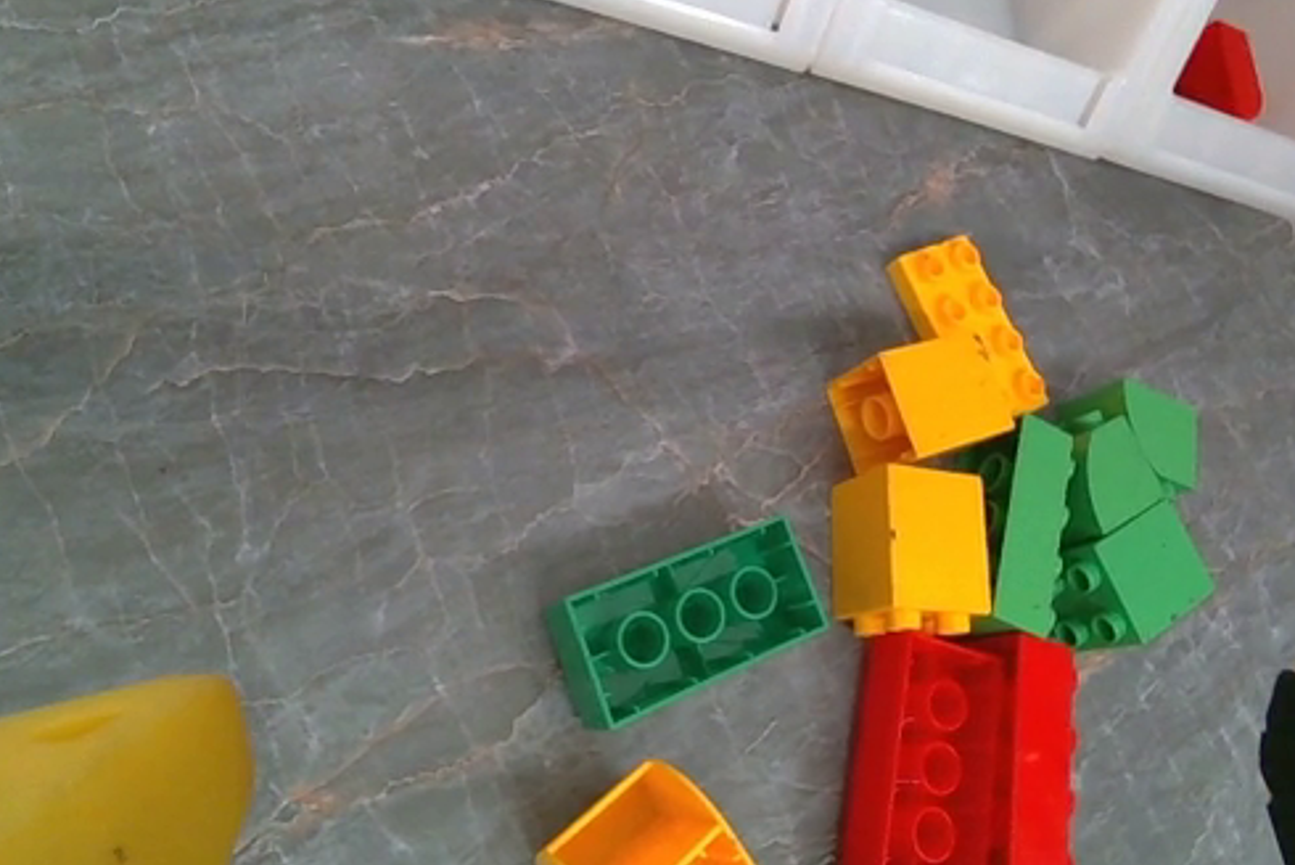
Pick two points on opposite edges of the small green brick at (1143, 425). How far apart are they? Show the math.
Real span ≈ 4.0 cm
Endpoints: (1088, 394), (1198, 457)
Span in pixels = √((1198 - 1088)² + (457 - 394)²) = 127 px
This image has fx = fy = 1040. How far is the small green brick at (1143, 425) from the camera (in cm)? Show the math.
Distance = focal length · real span / span in pixels = 1040 · 4.0 / 127 = 32.8 cm
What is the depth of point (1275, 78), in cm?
44.1
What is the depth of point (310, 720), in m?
0.230
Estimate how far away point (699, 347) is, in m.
0.306
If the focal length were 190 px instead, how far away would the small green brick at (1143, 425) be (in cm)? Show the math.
Distance = focal length · real span / span in pixels = 190 · 4.0 / 127 = 6.0 cm
